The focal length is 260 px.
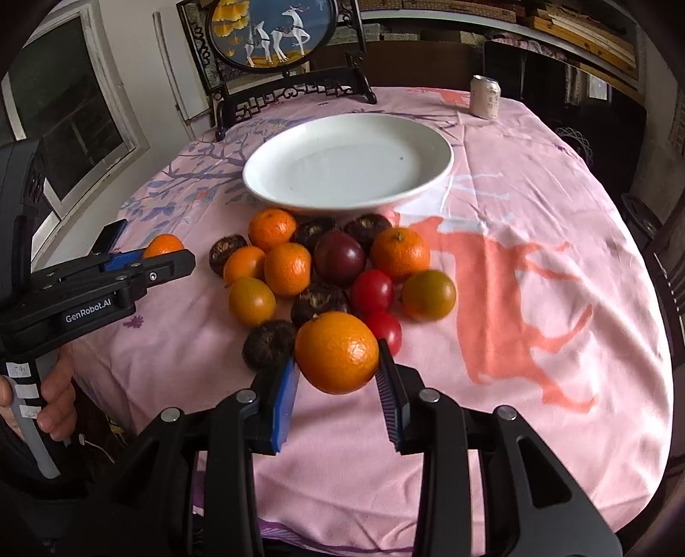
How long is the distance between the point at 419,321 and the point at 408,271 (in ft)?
0.119

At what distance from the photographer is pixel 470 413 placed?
2.67 inches

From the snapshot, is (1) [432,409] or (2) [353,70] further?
(2) [353,70]

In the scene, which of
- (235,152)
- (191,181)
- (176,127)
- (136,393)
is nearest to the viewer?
(136,393)

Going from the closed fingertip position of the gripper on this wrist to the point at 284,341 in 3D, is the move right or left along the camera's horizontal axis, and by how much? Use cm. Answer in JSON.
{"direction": "left", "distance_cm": 3.6}

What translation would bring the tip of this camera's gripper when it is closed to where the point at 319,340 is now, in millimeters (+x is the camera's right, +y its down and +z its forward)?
(-9, -14, -32)

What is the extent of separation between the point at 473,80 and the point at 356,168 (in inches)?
14.66

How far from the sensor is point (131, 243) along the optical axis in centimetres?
31.2

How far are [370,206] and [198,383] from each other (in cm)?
19.5

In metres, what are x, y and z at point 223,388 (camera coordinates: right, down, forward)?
(-0.081, 0.076, 0.161)

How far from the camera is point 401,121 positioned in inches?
13.04

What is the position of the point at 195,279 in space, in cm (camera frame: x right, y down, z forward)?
(-14.5, 0.0, 23.8)

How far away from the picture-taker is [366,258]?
0.685ft

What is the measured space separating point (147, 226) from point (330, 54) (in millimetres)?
1243

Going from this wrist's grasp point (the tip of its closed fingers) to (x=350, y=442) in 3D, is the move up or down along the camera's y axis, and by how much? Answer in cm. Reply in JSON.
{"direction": "down", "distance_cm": 5.5}

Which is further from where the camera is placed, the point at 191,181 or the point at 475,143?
the point at 191,181

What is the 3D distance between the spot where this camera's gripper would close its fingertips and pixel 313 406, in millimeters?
49

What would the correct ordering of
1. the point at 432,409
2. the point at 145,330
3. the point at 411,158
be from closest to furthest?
the point at 432,409
the point at 145,330
the point at 411,158

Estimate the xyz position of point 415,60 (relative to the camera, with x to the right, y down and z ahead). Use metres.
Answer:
(0.343, -0.991, 0.844)

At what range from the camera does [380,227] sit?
0.216m

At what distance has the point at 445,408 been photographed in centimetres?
6.6

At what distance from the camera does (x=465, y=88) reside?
0.859m

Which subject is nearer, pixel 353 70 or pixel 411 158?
pixel 411 158

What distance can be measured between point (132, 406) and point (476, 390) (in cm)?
24.8

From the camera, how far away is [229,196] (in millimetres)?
323

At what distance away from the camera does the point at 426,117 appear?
1.324 ft

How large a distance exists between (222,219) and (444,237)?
24.9cm
